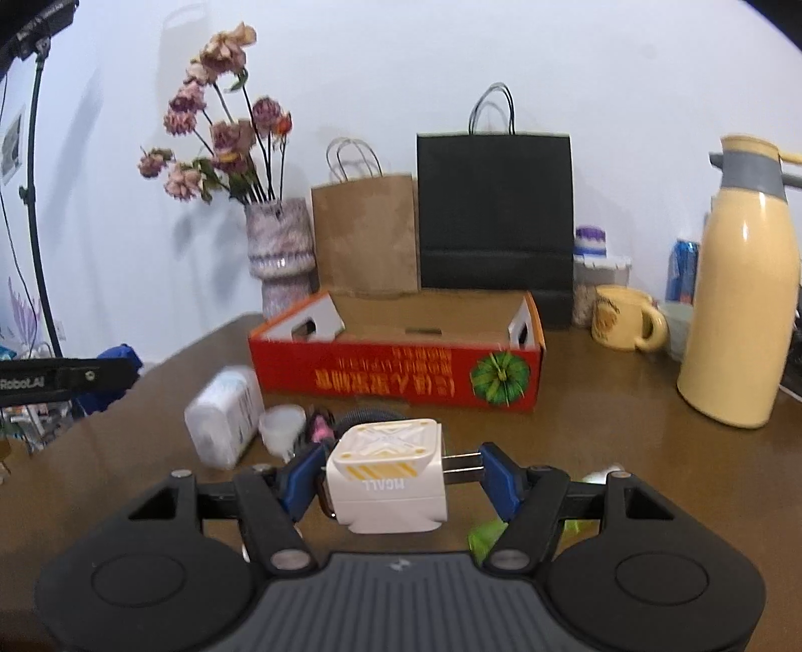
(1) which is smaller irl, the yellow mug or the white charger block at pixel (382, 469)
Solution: The white charger block.
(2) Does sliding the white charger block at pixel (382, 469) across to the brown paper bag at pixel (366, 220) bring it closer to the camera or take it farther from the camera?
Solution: Farther.
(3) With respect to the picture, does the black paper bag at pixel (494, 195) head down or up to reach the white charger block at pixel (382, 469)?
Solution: Down.
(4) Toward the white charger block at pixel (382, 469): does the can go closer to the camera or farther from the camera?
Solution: Closer.
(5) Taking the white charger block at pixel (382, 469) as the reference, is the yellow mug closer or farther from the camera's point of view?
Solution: Farther.
